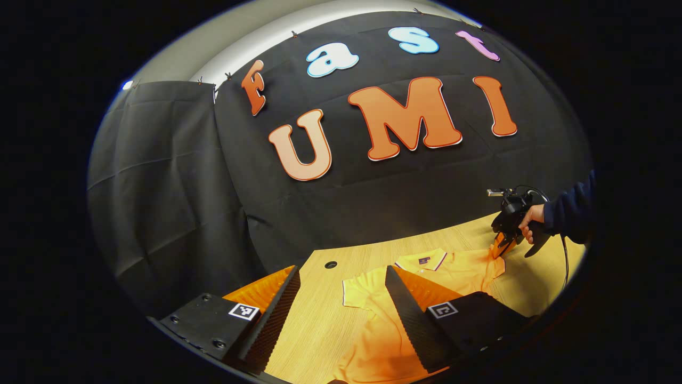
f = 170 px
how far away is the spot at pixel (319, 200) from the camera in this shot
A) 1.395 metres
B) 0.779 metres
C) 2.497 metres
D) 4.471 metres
B
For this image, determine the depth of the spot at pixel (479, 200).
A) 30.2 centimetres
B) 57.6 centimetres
B
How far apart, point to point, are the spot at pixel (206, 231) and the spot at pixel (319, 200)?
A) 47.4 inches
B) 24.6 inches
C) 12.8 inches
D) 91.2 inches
B
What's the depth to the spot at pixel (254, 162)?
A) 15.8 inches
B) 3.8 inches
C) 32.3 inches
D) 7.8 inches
C
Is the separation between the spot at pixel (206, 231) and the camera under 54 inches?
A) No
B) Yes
B
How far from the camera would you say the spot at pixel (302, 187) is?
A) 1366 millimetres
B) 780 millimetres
B
